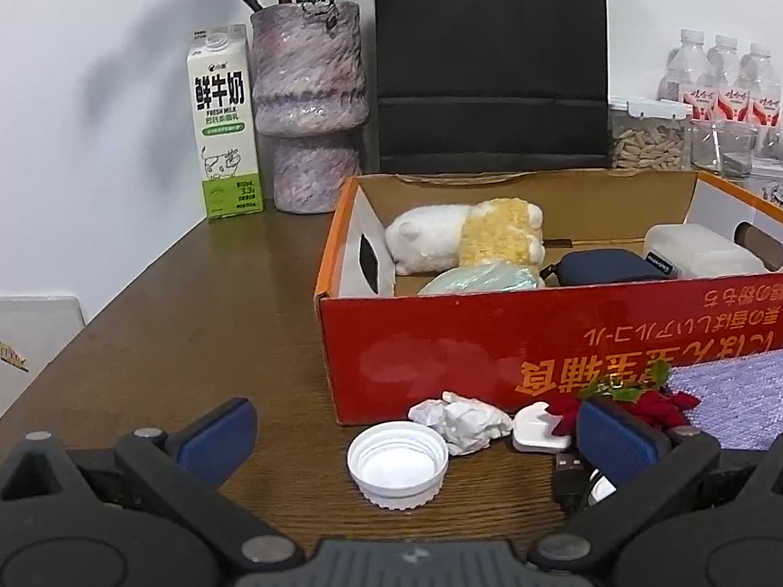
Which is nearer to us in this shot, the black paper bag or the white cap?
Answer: the white cap
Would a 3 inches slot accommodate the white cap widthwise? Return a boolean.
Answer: true
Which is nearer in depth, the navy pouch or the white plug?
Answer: the white plug
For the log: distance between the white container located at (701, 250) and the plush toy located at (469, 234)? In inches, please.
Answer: 6.7 inches
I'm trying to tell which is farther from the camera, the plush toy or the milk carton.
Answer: the milk carton
